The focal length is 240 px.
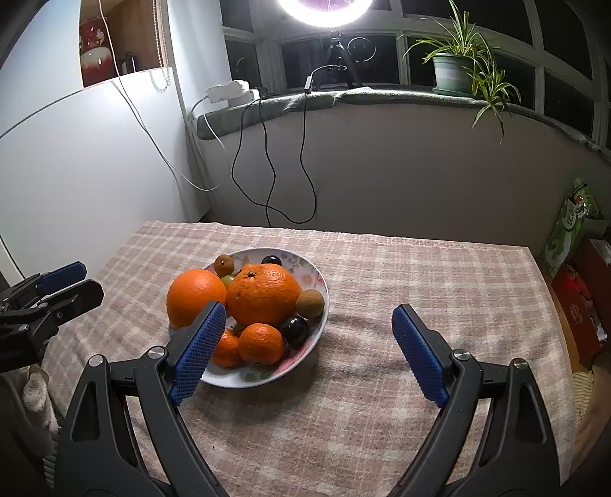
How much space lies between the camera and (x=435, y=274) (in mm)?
262

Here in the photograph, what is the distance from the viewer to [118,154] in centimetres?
40.3

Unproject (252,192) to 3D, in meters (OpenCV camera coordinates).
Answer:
(-0.162, -0.144, 0.672)

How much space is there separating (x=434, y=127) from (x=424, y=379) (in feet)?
1.782

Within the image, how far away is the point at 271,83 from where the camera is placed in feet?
3.584

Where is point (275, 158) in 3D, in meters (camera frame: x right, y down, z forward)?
(-0.083, -0.217, 0.587)

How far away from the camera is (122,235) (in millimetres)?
450

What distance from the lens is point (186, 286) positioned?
197mm

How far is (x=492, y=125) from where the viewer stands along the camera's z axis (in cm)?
37.4

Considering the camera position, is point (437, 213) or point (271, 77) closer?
point (437, 213)

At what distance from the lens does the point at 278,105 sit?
505 mm

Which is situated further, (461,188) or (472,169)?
(461,188)

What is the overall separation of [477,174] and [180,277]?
2.112 feet

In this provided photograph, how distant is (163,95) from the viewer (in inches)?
19.08

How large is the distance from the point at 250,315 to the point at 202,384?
0.303 ft

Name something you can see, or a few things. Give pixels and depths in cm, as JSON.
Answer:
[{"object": "checked beige tablecloth", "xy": [382, 382], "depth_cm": 17.4}, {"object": "floral white ceramic plate", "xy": [305, 267], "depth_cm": 26.4}]

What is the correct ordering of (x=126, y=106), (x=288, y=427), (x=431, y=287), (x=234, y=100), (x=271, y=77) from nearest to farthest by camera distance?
1. (x=288, y=427)
2. (x=431, y=287)
3. (x=126, y=106)
4. (x=234, y=100)
5. (x=271, y=77)

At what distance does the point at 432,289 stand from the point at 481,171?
426 mm
